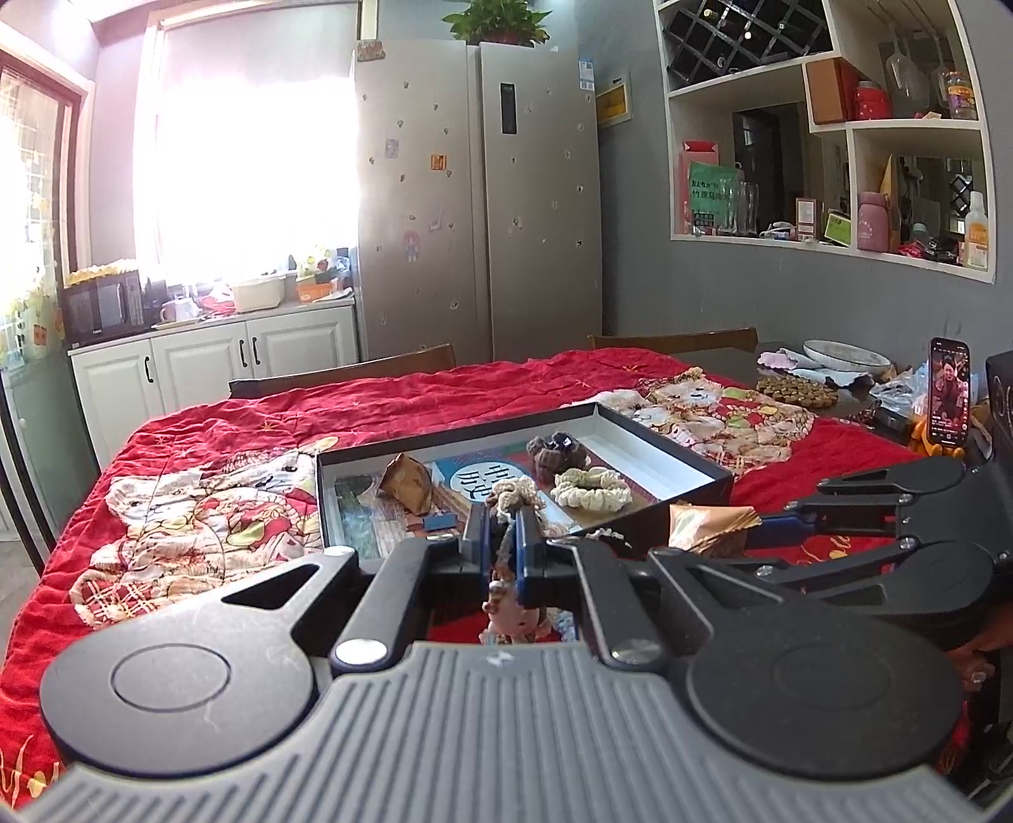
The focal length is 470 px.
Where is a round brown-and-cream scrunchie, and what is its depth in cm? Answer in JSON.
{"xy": [571, 492], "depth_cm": 38.7}
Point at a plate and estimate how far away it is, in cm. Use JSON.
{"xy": [835, 355], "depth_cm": 81.0}
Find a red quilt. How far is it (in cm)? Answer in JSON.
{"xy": [356, 413], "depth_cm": 62.9}
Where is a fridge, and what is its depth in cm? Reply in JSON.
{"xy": [480, 192], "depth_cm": 151.3}
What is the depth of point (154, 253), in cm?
178.6
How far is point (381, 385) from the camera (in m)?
0.725
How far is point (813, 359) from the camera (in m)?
0.815
